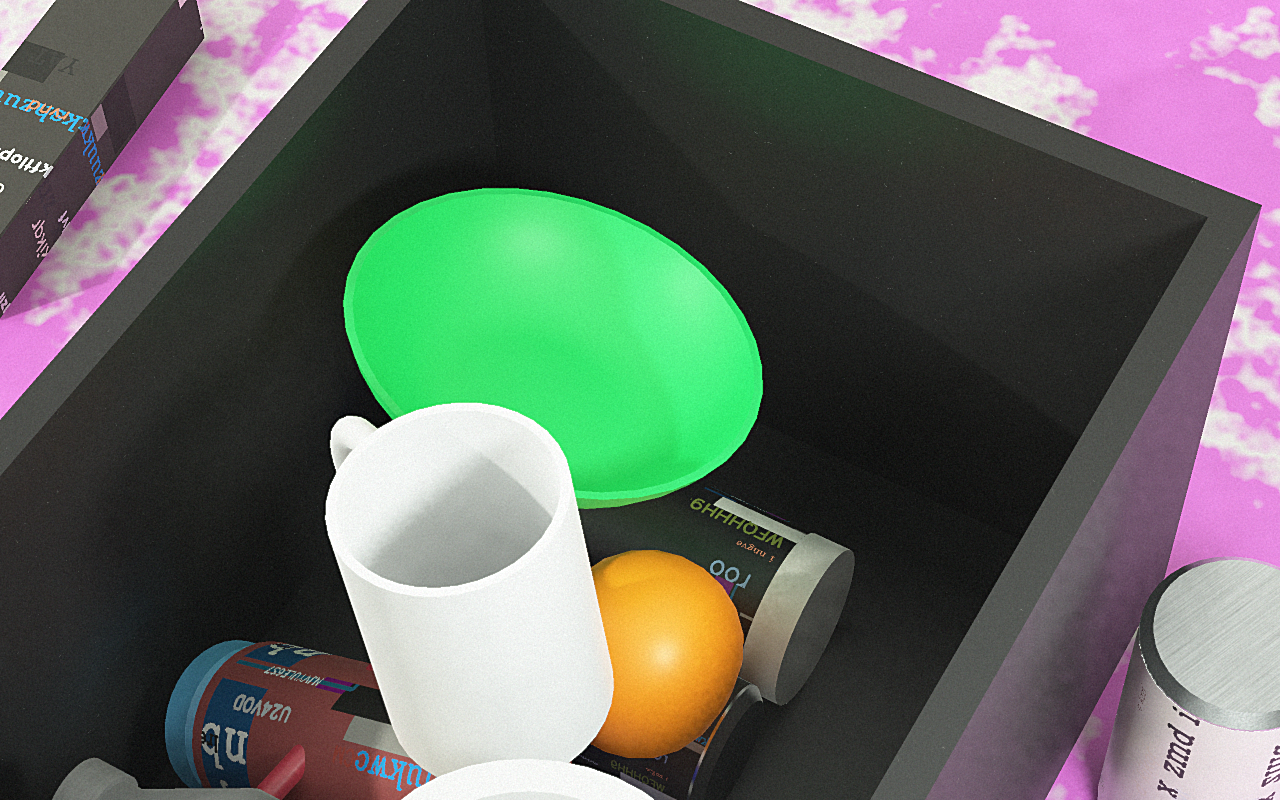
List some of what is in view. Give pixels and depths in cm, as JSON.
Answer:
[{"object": "bowl", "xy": [558, 334], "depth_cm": 91.9}]

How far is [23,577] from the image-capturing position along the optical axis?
0.818m

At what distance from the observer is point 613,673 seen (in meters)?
0.857

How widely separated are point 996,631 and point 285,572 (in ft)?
1.127

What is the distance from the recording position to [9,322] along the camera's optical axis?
1.097 meters

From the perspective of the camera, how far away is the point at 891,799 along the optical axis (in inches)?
28.04

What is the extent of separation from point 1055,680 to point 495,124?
1.015 feet

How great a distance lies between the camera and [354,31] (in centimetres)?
88.7

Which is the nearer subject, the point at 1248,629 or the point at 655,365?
the point at 1248,629

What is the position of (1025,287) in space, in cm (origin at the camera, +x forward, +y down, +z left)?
(90.4, -3.9, -13.3)

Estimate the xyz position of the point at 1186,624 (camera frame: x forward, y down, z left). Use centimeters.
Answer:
(85.7, 7.3, -17.8)

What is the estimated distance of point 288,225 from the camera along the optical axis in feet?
2.893

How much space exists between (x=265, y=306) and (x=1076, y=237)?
0.273m

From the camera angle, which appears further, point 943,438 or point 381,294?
point 943,438

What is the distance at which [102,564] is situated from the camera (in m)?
0.861

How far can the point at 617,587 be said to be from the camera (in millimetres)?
867

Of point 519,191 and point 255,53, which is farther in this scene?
point 255,53

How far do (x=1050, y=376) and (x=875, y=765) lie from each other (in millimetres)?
157
